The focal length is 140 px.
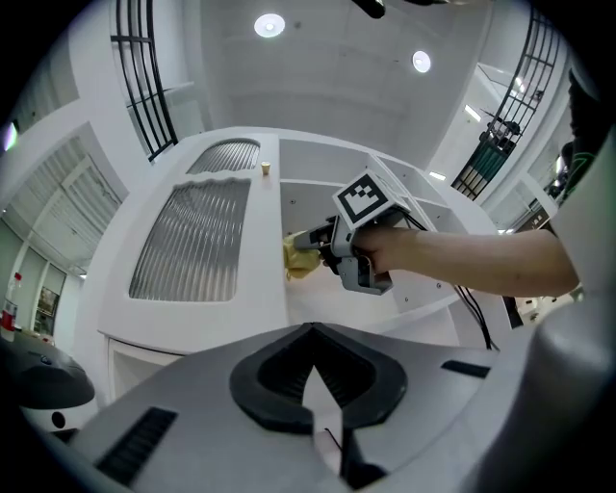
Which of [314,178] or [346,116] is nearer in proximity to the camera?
[314,178]

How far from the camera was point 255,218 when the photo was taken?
0.718ft

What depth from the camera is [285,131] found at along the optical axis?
1.41m

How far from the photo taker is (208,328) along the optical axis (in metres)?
0.13

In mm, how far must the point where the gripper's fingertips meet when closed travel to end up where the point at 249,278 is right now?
100

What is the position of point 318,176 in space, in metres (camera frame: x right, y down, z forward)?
(0.038, -0.323, 0.614)

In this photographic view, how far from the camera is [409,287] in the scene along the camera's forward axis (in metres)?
0.40

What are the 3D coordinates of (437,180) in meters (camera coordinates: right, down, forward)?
(1.404, -0.746, 1.205)

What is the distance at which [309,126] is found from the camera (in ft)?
8.96

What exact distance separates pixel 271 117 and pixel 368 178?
12.421ft

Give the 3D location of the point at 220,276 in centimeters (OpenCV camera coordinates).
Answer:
(-11.2, 3.6, 16.6)

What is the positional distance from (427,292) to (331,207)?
14.31 inches

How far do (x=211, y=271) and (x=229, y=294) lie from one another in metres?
0.04

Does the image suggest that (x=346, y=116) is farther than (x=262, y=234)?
Yes

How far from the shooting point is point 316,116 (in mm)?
2535

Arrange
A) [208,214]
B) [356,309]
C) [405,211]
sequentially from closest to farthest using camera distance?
[405,211] < [208,214] < [356,309]

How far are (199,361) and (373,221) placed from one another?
230 millimetres

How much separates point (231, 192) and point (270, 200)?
8.8 centimetres

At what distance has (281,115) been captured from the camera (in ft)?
8.24

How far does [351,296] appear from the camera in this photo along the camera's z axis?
1.461ft

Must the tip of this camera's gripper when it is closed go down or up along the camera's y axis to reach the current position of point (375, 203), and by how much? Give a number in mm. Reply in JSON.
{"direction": "up", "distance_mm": 107}

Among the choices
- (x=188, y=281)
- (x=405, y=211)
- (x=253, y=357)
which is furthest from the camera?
(x=405, y=211)

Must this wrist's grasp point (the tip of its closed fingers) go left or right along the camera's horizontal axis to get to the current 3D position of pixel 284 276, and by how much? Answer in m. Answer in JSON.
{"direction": "left", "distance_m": 0.040}

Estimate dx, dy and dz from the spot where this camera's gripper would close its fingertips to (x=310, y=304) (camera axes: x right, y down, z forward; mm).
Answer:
(-5, 112, 300)

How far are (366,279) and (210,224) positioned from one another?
25.5 cm

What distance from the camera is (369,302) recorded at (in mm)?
441
